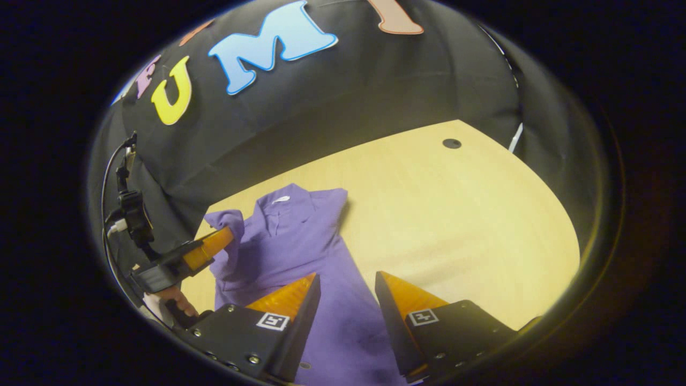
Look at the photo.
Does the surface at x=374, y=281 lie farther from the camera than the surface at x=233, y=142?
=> no
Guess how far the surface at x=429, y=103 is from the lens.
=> 42.2 cm
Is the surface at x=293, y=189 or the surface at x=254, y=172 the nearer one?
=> the surface at x=293, y=189
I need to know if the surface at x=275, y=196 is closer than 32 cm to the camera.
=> no
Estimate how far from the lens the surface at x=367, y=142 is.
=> 53.0 cm
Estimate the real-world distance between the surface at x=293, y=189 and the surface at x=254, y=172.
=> 25.5 cm
